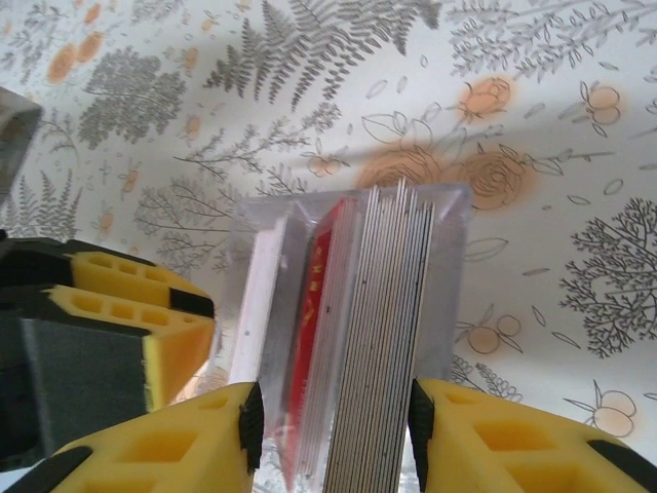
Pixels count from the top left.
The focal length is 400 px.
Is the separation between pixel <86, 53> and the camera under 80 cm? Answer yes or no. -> yes
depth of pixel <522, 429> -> 7.0 cm
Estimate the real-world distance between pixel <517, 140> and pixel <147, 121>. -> 25.0 cm
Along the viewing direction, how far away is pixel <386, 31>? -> 21.3 cm
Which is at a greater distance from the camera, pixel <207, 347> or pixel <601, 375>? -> pixel <207, 347>
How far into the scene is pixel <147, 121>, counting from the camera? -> 29.0 cm
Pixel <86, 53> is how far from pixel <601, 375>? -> 43.8 cm
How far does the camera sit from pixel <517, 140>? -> 17.0 cm
